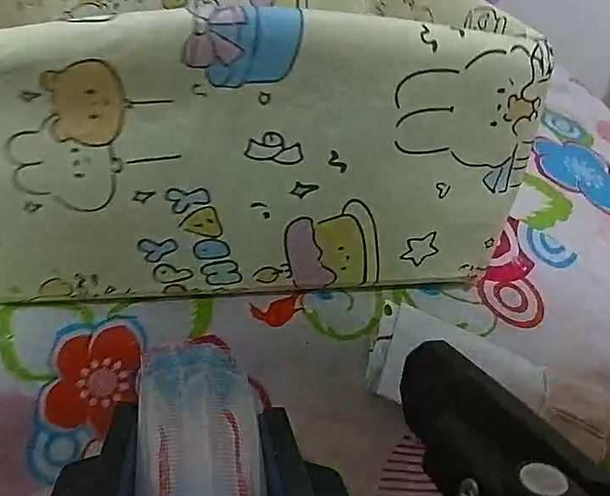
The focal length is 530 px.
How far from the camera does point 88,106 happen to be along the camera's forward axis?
0.388ft

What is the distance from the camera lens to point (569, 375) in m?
0.172

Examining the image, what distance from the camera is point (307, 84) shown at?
0.128 m

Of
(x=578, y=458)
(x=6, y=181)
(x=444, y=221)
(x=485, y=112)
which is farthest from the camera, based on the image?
(x=444, y=221)

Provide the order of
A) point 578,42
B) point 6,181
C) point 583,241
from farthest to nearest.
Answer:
point 578,42 → point 583,241 → point 6,181

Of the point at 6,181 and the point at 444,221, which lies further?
the point at 444,221

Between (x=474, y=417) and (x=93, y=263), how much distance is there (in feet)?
0.391

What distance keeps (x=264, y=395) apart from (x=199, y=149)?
0.073 m

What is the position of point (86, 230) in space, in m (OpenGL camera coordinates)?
(-0.062, 0.005, -0.141)

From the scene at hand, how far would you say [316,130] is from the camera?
0.450ft

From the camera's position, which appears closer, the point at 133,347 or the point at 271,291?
the point at 133,347

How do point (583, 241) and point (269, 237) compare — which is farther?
point (583, 241)

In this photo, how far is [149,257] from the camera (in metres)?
0.154

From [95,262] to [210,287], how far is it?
39 mm

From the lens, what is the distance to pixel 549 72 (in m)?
0.140

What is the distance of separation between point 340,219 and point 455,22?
94 mm

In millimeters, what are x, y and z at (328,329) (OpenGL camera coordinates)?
(8, -27, -173)

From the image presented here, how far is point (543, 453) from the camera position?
2.62 inches

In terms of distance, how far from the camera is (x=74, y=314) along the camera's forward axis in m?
0.163

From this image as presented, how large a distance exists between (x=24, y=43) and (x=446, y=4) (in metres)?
0.156

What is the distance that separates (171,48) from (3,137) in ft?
0.160

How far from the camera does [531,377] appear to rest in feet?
0.495

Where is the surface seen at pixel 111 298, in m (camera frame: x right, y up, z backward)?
(-0.065, -0.017, -0.169)
